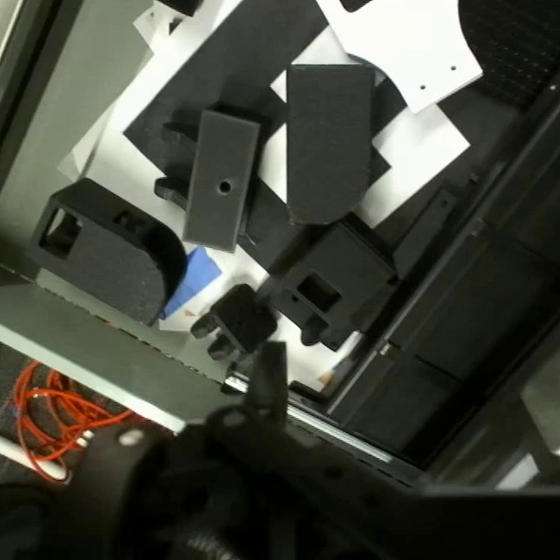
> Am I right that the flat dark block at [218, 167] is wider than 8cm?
no
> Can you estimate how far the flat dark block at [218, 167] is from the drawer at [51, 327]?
roughly 14.9cm
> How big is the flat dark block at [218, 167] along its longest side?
roughly 7.5cm
